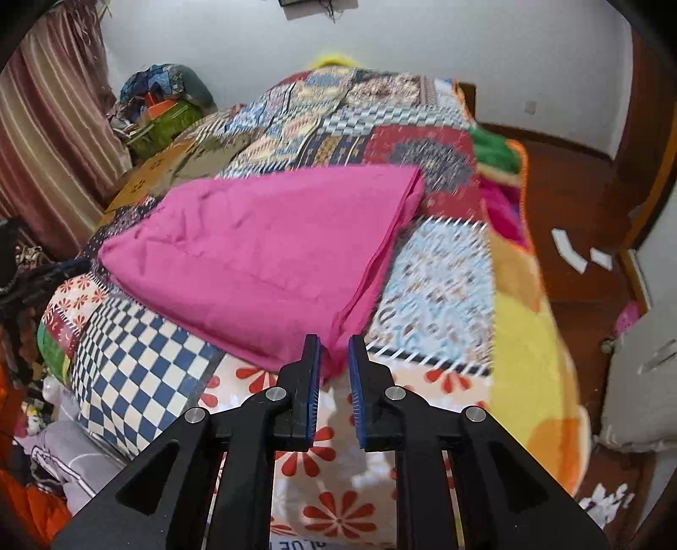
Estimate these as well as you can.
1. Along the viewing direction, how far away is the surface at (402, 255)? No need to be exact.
~229 millimetres
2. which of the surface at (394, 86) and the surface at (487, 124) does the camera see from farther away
the surface at (487, 124)
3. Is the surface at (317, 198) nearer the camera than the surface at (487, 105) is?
yes
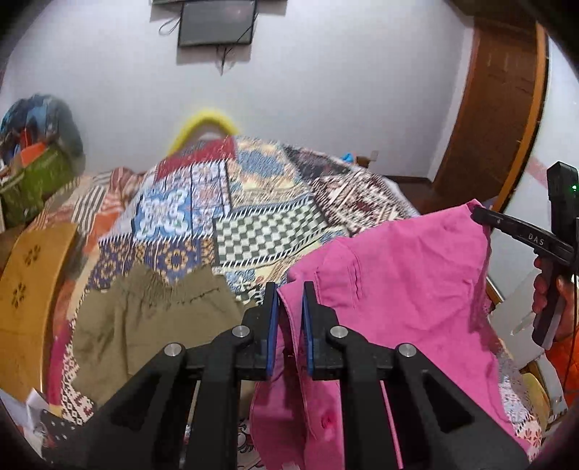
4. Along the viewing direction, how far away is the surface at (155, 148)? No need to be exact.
~1110 millimetres
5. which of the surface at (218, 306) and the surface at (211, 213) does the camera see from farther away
the surface at (211, 213)
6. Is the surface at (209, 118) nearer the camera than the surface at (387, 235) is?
no
